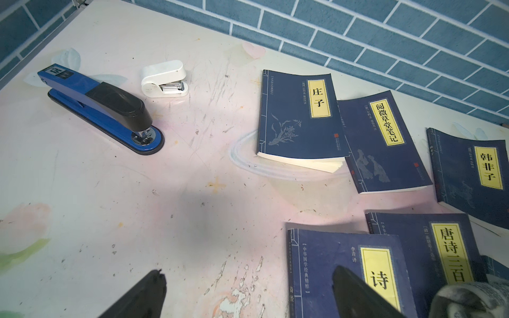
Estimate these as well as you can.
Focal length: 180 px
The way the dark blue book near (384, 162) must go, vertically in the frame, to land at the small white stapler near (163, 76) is up.
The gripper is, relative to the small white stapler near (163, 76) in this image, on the right.
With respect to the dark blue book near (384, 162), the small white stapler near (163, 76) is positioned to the left in the frame.
